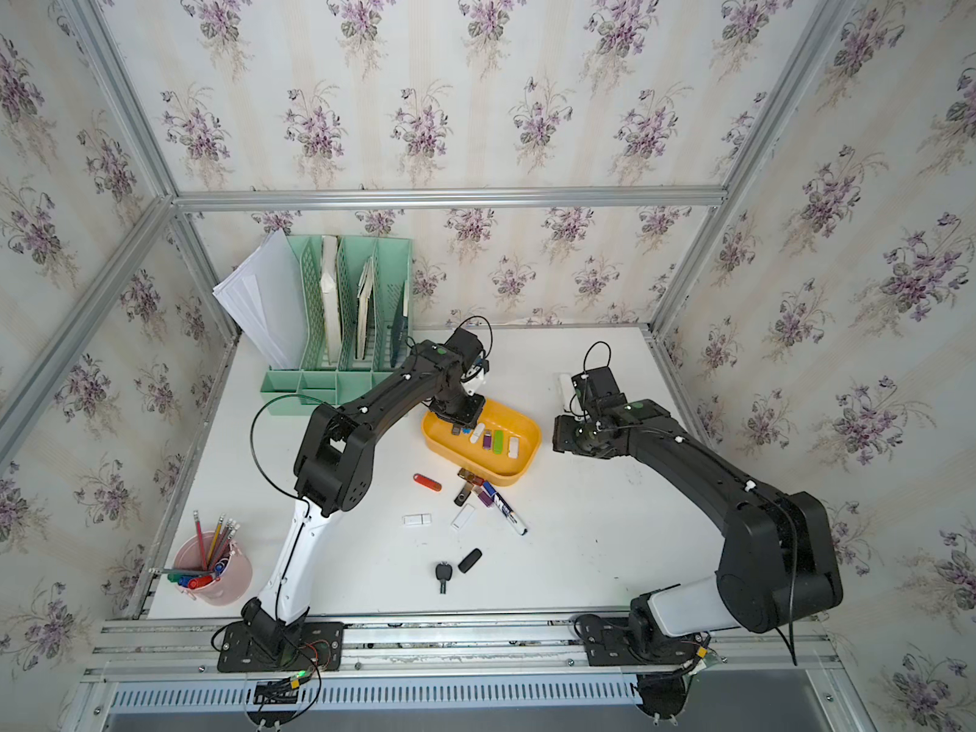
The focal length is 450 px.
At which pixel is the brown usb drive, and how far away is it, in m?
(467, 475), 0.945 m
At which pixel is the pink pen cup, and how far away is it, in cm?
(216, 571), 71.5 cm
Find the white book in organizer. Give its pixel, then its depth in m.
(333, 331), 1.044 m
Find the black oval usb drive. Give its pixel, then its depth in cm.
(470, 559), 84.1 cm
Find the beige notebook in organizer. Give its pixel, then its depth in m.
(365, 283), 1.027 m
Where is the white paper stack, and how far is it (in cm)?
(263, 293), 96.5 cm
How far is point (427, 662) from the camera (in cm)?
73.7
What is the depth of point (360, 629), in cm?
77.7
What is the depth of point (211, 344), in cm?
116.9
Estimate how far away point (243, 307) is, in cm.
93.3
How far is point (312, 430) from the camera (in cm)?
59.3
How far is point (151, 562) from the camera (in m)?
0.884
